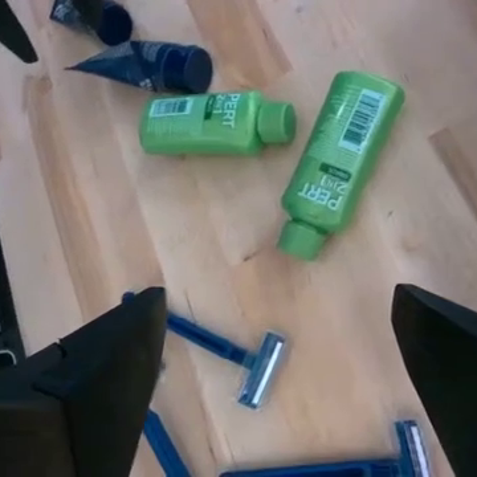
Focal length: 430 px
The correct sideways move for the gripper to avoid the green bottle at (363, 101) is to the left.
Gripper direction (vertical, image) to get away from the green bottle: down.
